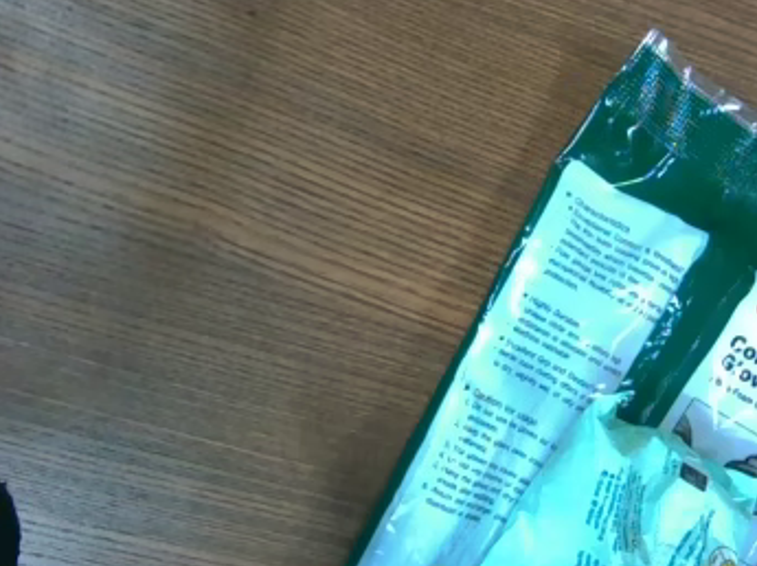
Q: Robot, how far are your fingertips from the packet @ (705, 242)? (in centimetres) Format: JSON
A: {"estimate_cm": 16.7}
